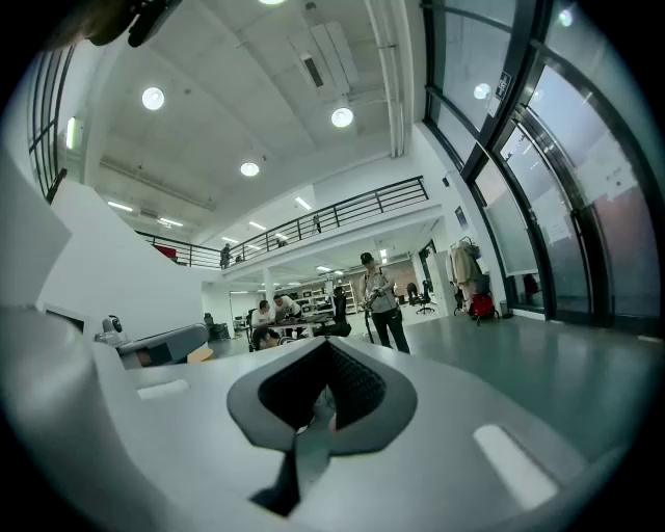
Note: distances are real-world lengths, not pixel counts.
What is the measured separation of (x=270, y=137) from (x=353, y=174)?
8.900ft

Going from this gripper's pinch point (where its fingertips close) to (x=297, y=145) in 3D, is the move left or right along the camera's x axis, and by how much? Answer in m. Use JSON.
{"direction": "left", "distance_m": 1.070}

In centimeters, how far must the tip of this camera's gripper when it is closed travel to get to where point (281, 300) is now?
341.0

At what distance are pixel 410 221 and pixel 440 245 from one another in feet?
4.445

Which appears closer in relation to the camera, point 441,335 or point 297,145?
point 441,335

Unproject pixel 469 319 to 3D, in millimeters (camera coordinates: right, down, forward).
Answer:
(2573, 1107, 2273)

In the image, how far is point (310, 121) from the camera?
3472 millimetres

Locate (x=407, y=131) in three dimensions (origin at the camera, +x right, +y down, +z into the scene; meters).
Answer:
(1.867, -3.189, 2.972)

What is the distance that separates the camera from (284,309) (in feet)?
10.412

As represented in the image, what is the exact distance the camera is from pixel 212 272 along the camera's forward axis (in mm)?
5123

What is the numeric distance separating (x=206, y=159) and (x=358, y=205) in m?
4.997

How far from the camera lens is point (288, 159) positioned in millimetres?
4607

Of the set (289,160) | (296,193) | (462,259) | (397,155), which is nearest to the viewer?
(462,259)

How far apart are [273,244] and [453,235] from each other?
201.39 inches

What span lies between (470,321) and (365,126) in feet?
17.975

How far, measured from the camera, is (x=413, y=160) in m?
3.630

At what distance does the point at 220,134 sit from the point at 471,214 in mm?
6223

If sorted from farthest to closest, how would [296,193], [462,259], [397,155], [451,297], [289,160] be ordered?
[296,193] → [289,160] → [397,155] → [451,297] → [462,259]

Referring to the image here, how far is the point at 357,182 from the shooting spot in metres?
4.216

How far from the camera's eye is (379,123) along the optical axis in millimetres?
3568

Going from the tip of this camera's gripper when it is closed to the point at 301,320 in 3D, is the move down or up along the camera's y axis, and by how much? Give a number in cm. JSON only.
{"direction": "down", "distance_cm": 91.4}

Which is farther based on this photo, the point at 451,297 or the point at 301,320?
the point at 451,297

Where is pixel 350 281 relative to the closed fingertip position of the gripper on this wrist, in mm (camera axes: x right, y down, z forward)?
(882, 908, 7158)

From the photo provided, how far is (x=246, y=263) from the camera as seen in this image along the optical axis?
481.9cm

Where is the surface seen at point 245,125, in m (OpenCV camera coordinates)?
(-2.323, -3.652, 3.088)

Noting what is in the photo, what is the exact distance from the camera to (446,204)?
9.284ft

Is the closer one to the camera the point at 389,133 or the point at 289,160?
the point at 389,133
